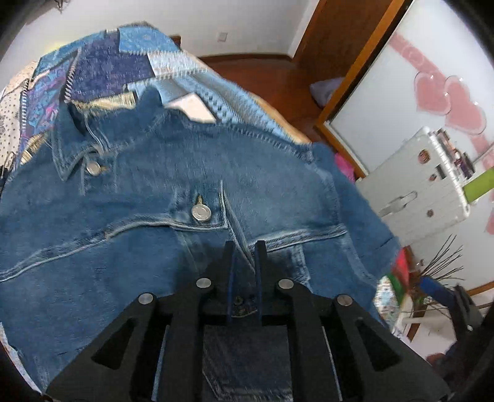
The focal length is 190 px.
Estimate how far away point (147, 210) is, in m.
0.16
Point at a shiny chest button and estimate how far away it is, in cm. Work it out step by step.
Pixel: (201, 213)
Opposite edges: (194, 205), (208, 220)
Size in pixels = √((208 − 194)² + (220 − 205)²) = 21 px
True size ≈ 1.8 cm
Depth = focal length × true size / size in pixels = 190 × 1.8 / 21 = 16.3 cm
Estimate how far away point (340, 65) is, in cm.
123.1
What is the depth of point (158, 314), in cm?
6.2
